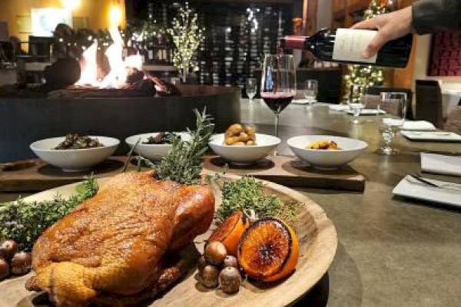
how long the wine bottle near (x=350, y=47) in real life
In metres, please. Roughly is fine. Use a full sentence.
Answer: The overall length of the wine bottle near (x=350, y=47) works out to 0.3 m.
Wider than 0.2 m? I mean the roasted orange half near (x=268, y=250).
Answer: no
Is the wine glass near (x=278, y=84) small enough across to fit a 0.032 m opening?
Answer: no
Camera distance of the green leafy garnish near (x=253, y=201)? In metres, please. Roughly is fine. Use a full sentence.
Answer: In this image, the depth of the green leafy garnish near (x=253, y=201) is roughly 1.0 m.
